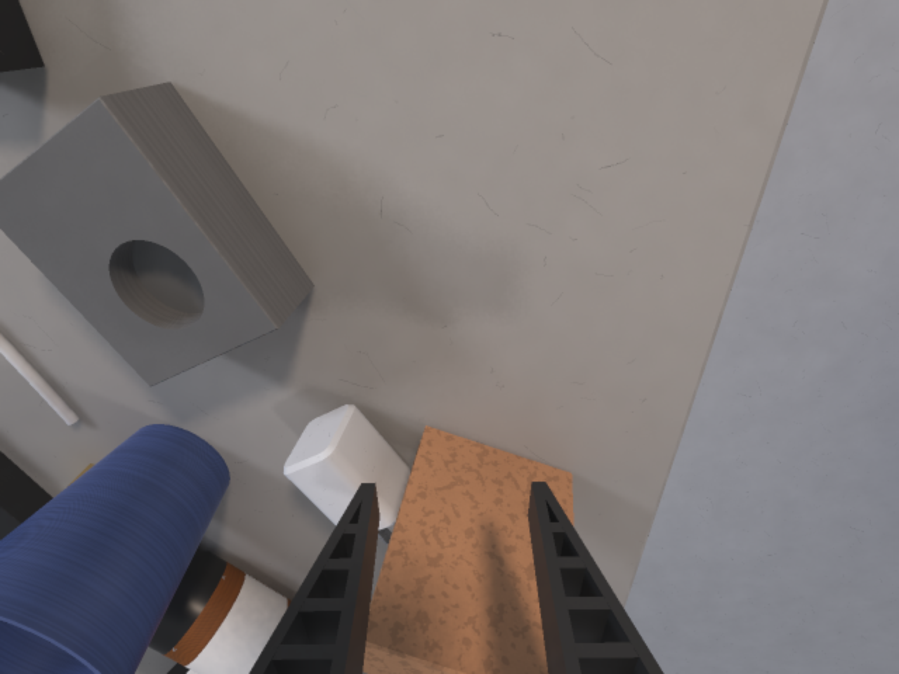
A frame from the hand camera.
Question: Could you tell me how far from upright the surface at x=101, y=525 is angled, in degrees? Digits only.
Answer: 7

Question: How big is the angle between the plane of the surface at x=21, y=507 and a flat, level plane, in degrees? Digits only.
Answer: 90

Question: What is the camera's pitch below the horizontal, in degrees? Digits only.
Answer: 56

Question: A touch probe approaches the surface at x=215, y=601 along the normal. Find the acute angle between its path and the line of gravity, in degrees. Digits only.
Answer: 80

